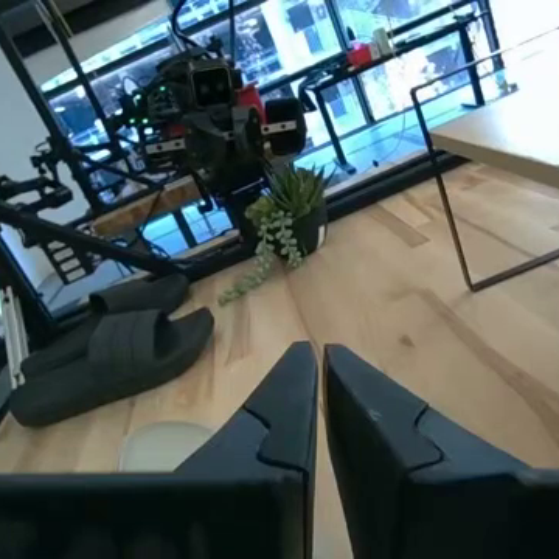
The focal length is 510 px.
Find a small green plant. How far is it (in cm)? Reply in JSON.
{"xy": [295, 194], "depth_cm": 64.1}
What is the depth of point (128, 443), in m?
0.439
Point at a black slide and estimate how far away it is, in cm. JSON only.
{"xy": [145, 347], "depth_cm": 51.3}
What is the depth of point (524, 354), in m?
0.353
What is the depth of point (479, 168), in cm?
70.2
